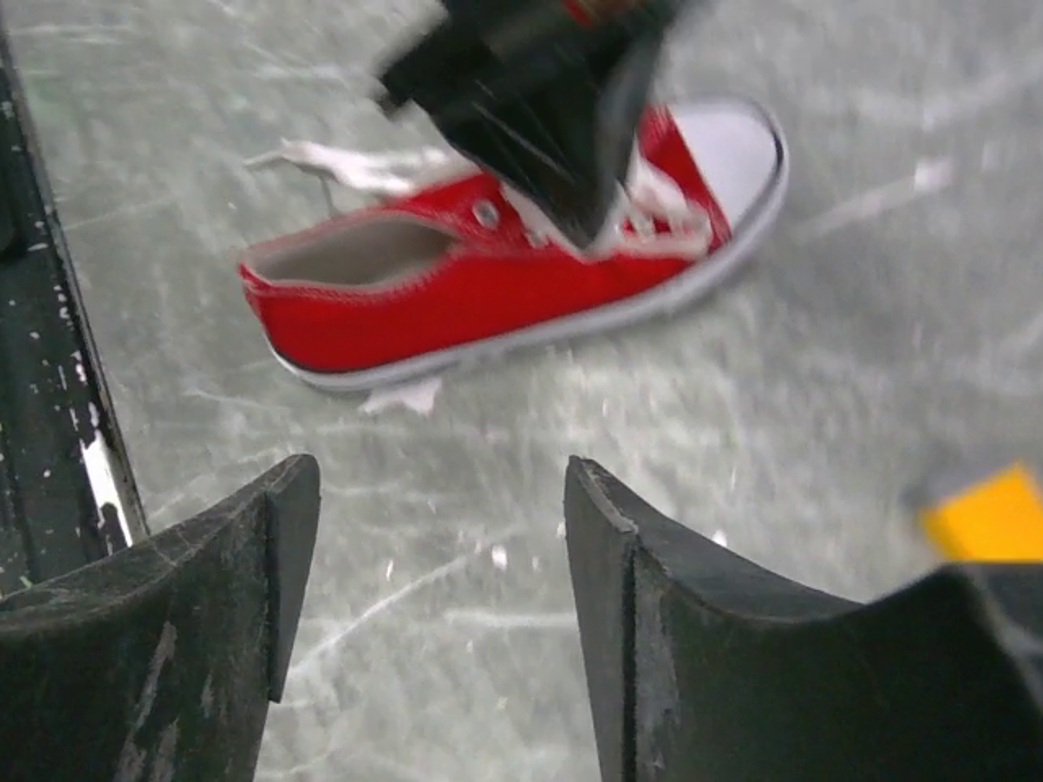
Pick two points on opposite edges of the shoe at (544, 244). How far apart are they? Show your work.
True size ≈ 23.7 cm
Opposite edges: (241, 278), (777, 218)
Size in the image = √((777 - 241)² + (278 - 218)²) = 539 px
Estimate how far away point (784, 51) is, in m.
0.39
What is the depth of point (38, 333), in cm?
32.7
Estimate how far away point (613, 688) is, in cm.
10.0
